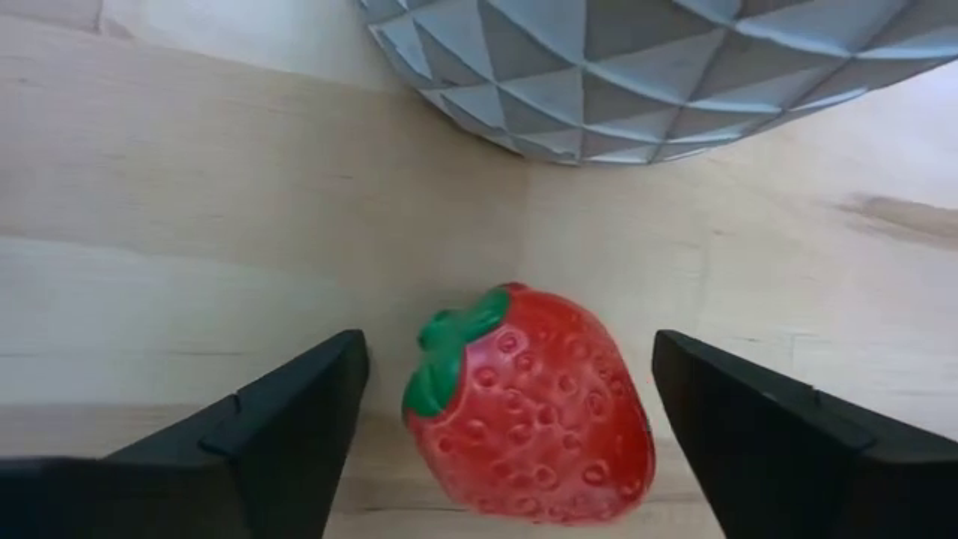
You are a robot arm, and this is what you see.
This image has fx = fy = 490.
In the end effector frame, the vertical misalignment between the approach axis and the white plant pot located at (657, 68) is 2.3 inches up.
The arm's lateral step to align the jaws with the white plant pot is 0.5 inches to the right.
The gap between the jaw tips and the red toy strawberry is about 1.2 inches.
